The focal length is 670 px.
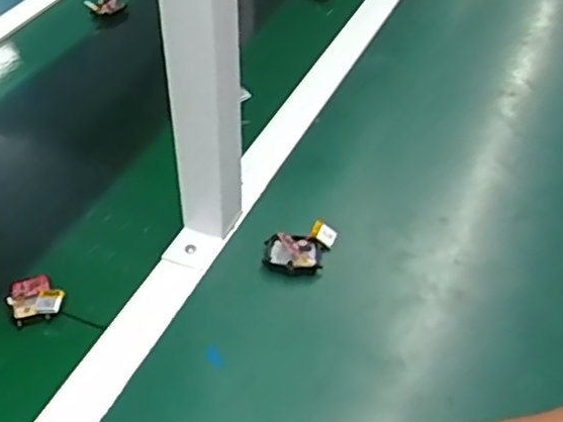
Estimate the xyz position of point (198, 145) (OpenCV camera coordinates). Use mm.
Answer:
(-64, -51, 518)

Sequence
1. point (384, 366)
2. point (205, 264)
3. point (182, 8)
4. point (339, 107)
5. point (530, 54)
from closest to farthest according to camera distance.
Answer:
point (182, 8) → point (384, 366) → point (205, 264) → point (339, 107) → point (530, 54)

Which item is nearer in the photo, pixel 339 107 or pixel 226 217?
pixel 226 217

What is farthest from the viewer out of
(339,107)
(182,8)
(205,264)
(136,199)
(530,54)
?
(530,54)

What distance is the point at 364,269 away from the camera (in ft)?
1.849

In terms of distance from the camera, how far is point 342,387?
471mm

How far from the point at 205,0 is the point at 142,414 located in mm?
278

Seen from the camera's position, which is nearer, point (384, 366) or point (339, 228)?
point (384, 366)

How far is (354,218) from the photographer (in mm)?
593

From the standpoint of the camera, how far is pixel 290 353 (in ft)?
1.587

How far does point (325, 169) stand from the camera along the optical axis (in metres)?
0.648

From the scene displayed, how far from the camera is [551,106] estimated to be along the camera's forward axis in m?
0.717

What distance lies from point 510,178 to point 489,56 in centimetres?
17.5

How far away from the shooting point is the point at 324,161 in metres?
0.652

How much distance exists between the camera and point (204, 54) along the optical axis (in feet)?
1.490

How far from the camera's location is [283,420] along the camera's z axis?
0.451 meters

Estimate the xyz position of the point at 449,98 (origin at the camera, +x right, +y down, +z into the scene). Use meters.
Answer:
(0.170, -0.115, 0.719)

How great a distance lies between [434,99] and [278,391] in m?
0.388

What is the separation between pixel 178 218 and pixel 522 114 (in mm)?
355

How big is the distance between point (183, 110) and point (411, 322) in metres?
0.237

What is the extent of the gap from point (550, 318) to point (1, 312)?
42.0 cm

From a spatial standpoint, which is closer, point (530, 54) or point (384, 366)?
point (384, 366)

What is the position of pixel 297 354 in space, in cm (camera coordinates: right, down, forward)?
(1.1, 10.4, 48.3)
